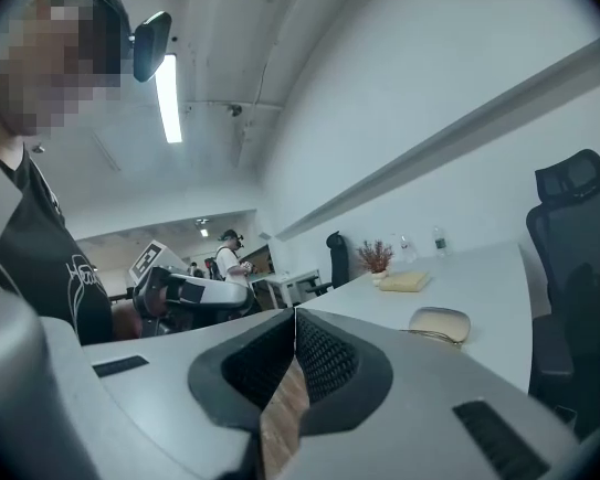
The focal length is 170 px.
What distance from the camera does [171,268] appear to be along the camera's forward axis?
192mm

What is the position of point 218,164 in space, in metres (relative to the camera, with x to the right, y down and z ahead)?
(-1.616, -1.466, 2.908)

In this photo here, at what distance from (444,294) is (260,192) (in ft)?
10.67

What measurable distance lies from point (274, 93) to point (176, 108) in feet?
3.89

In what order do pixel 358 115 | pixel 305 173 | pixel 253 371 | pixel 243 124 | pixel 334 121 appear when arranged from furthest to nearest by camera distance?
1. pixel 243 124
2. pixel 305 173
3. pixel 334 121
4. pixel 358 115
5. pixel 253 371

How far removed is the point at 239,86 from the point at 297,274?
2605 millimetres

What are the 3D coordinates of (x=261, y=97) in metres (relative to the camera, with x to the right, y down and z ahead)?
(-0.489, -1.790, 1.664)

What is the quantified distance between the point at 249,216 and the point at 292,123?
2.28 metres

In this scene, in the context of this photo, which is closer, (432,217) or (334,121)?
(432,217)

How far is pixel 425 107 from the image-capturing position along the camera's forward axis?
0.67m

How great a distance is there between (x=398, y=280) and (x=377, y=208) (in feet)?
2.59

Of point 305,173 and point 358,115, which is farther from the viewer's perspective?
point 305,173

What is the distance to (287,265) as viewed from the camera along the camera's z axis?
319.5cm

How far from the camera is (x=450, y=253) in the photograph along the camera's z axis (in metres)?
0.90

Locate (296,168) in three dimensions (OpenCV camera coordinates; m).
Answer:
(-0.041, -0.902, 1.987)

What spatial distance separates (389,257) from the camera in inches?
32.76

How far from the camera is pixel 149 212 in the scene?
2.30m

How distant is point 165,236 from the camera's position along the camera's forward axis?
13.030 ft

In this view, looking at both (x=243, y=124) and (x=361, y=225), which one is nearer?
(x=361, y=225)

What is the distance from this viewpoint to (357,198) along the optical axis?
1.50 m

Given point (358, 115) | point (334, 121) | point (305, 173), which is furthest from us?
point (305, 173)

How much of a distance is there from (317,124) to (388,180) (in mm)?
936

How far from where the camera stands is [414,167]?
0.98 meters
